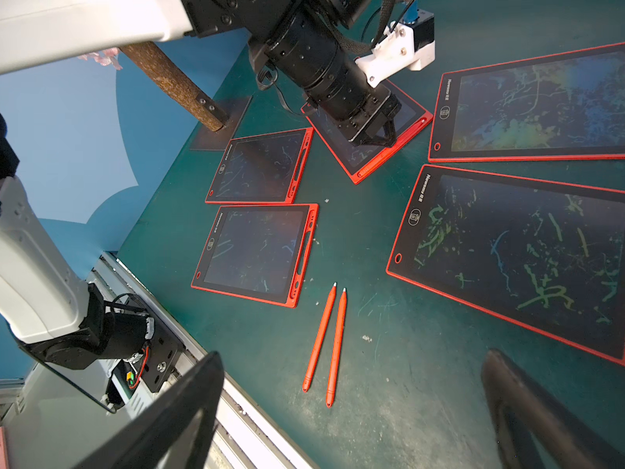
- L/R offset from the fingertips to the writing tablet at pixel column 545, row 253: 194 mm to the right
- the writing tablet at pixel column 545, row 253 ahead of fingertips along the gripper's axis: 157 mm
